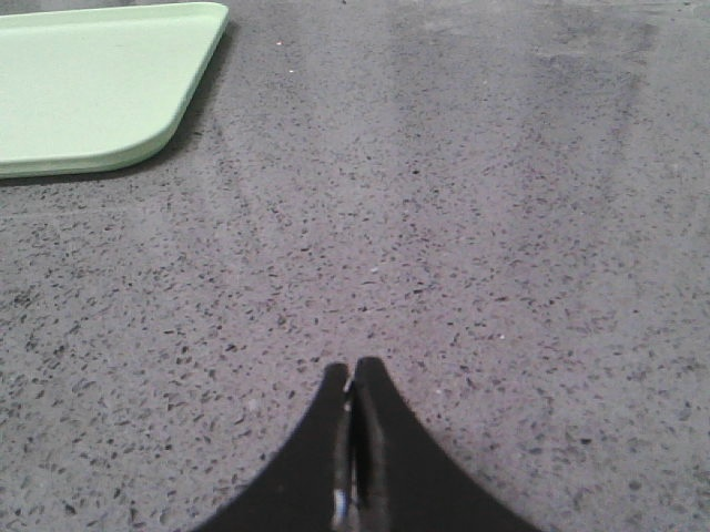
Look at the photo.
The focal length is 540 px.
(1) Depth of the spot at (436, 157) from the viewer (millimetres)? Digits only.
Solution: 264
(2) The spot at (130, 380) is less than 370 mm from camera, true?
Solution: Yes
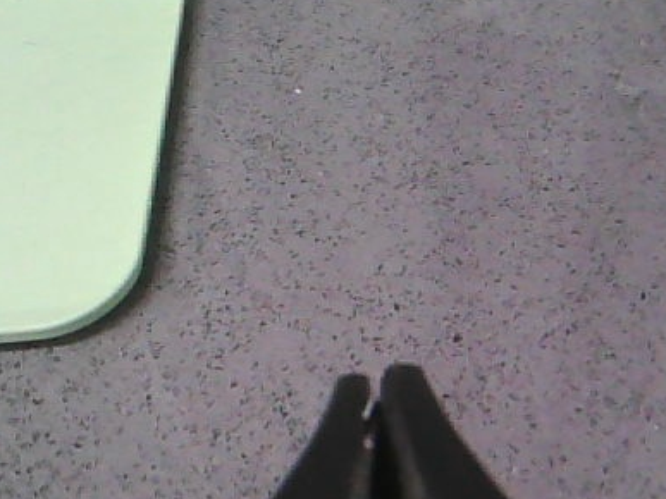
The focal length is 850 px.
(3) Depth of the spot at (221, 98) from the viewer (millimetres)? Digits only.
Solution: 422
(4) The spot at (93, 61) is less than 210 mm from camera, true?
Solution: No
